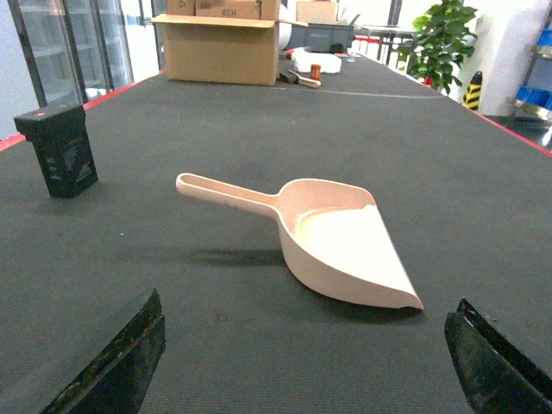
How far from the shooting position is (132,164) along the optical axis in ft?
2.398

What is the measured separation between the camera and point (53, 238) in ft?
1.544

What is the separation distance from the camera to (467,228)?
516mm

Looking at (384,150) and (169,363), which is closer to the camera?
(169,363)

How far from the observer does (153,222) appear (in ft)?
1.698

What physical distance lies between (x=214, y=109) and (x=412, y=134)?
0.652 metres

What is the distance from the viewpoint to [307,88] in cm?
155.2

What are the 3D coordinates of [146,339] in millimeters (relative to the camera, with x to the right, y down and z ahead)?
(-36, 32, 89)

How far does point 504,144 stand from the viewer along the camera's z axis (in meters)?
0.874

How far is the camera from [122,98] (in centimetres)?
126.3

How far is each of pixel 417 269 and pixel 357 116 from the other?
2.556 feet

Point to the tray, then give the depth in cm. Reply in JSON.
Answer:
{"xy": [346, 245], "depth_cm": 46.6}

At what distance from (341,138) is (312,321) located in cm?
64.1

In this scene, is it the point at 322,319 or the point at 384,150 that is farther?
the point at 384,150

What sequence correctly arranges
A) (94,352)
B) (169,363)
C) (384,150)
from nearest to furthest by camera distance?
(94,352), (169,363), (384,150)

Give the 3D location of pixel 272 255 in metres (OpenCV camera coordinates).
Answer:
(-0.015, 0.053, 0.449)

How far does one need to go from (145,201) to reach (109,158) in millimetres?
253

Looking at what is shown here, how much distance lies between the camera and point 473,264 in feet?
1.439
